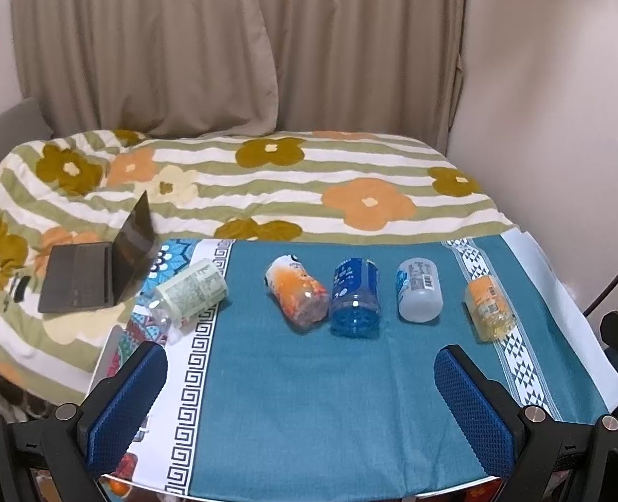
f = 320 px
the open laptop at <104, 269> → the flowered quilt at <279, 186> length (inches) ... 23.6
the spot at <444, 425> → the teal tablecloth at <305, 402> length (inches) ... 6.6
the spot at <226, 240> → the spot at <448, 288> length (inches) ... 14.9
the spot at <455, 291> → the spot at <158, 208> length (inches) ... 34.3
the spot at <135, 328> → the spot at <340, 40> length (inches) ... 56.6
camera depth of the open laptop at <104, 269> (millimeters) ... 739
